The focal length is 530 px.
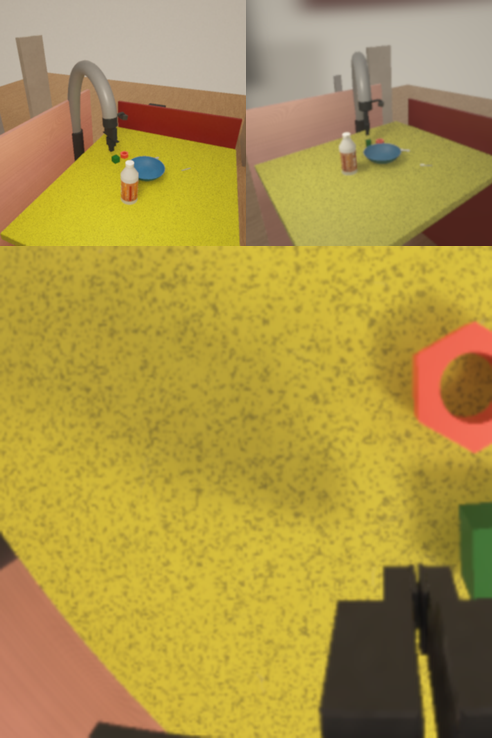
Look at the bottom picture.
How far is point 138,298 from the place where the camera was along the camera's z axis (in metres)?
0.197

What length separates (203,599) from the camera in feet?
0.733

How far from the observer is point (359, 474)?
194 mm

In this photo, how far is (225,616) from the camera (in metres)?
0.223

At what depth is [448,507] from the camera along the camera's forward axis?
7.46 inches

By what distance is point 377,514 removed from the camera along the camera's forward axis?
19.7 centimetres

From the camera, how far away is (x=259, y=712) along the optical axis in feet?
0.769
